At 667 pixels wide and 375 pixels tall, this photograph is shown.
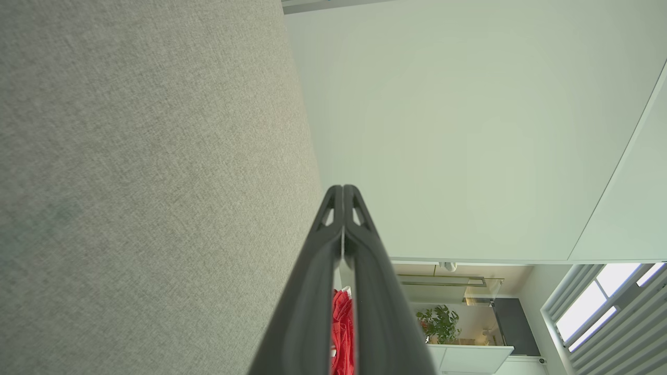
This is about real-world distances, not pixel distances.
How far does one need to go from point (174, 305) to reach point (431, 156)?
77.8 centimetres

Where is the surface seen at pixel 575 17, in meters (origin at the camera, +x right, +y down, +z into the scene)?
(0.559, -0.374, 0.558)

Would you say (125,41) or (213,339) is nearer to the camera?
(125,41)

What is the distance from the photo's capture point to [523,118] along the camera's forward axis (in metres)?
0.692

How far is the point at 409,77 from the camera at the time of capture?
678 mm

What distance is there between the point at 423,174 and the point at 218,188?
2.490 feet

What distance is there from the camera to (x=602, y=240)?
2.884ft

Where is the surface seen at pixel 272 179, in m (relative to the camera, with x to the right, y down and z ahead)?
(-0.065, 0.001, 0.265)

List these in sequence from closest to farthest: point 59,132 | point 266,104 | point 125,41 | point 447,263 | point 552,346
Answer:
point 59,132 < point 125,41 < point 266,104 < point 447,263 < point 552,346

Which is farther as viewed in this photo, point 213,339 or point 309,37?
point 309,37

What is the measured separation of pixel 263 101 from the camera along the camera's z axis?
0.835 feet

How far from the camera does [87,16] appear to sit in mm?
106

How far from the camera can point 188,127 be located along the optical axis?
0.161 m

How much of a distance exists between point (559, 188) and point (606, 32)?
44.8 cm

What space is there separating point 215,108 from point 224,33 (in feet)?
0.208

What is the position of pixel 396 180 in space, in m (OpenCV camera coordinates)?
(0.211, 0.006, 0.867)

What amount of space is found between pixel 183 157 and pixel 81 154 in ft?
0.174

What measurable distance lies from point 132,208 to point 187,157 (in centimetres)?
4.5

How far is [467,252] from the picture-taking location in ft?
3.319

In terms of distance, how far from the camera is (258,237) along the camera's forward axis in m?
0.238

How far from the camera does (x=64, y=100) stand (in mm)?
101

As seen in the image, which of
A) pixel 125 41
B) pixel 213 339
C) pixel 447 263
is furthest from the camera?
pixel 447 263

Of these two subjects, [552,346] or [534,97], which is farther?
[552,346]
